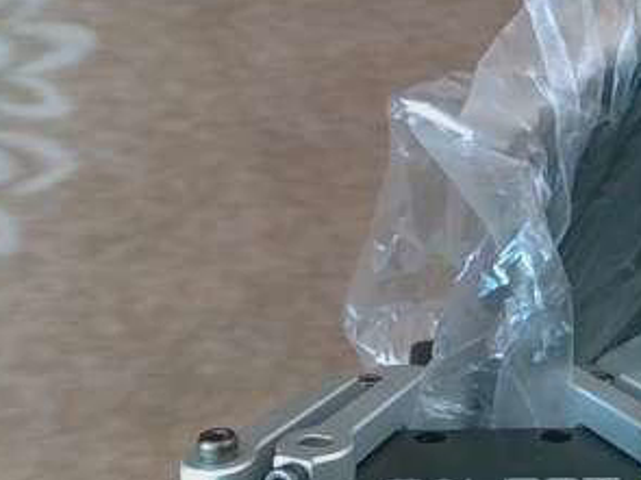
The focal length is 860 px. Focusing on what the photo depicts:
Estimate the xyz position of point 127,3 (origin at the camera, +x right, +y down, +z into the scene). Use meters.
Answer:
(-0.132, -0.163, 0.596)

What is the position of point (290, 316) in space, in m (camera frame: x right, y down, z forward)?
(-0.015, 0.041, 0.488)

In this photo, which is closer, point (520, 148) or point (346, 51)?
point (520, 148)

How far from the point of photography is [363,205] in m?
0.53

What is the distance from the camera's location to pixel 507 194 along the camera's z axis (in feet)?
0.55

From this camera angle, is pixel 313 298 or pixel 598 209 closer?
pixel 598 209

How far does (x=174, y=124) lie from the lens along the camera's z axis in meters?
0.55

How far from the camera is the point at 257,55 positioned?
1.904ft

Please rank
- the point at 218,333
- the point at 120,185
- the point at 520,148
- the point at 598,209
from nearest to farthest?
the point at 520,148 < the point at 598,209 < the point at 218,333 < the point at 120,185

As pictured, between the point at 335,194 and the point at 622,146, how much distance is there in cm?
34.2

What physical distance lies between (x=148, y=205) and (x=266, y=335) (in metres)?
0.11

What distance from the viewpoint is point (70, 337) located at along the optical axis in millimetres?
477

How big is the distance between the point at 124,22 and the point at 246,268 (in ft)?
0.67

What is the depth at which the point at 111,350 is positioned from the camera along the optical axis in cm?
47.4

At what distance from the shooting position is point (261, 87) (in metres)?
0.57

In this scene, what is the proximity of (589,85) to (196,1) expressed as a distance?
1.527 ft

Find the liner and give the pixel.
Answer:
[481,276]

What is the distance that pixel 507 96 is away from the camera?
17.9 cm
